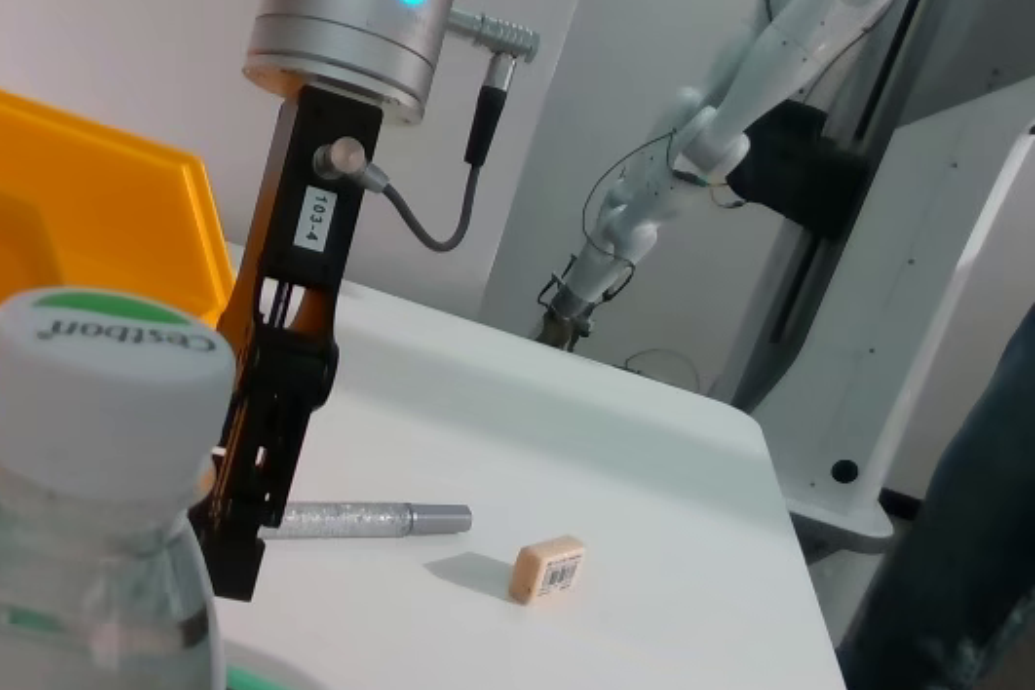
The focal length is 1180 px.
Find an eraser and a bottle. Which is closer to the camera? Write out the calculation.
Eraser: pixel (548, 568), depth ≈ 47.8 cm
Bottle: pixel (59, 579), depth ≈ 15.3 cm
Depths: 15.3 < 47.8
Closer to the camera: bottle
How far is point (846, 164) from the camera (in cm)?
190.2
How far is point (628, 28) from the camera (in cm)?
225.1
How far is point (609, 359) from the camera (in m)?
2.272
